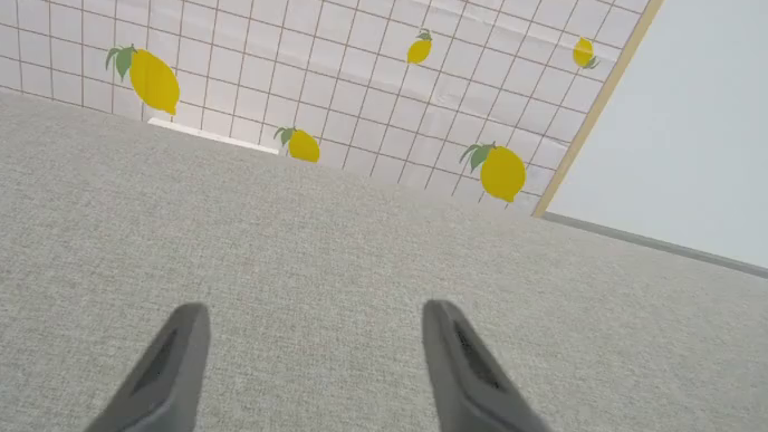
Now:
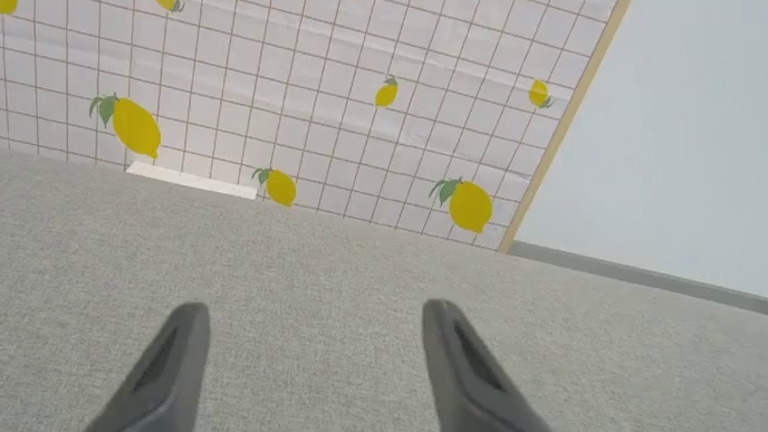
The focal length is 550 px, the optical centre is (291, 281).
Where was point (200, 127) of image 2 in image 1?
[221, 83]
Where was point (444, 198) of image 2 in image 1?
[476, 163]
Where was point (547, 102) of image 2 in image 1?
[592, 62]
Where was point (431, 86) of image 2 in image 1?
[468, 42]
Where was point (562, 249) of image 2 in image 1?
[594, 222]
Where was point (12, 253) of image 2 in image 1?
[17, 204]
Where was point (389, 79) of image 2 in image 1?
[423, 34]
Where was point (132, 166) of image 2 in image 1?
[149, 121]
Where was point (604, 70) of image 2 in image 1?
[653, 31]
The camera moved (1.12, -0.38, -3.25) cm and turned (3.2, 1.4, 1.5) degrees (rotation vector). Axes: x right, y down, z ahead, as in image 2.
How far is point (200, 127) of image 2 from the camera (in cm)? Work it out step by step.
Same point in image 1: (221, 83)
Lens distortion: small
Without the rotation = (221, 83) rotated by (-3.2, -1.4, -1.5) degrees = (204, 118)
Disparity in y = 118 - 127 = -9 px, too small to triangulate
Estimated depth ≈ 82.6 cm
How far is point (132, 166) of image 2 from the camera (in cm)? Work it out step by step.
Same point in image 1: (149, 121)
Lens distortion: small
Without the rotation = (149, 121) rotated by (-3.2, -1.4, -1.5) degrees = (133, 157)
Disparity in y = 157 - 166 = -9 px, too small to triangulate
Estimated depth ≈ 84.3 cm
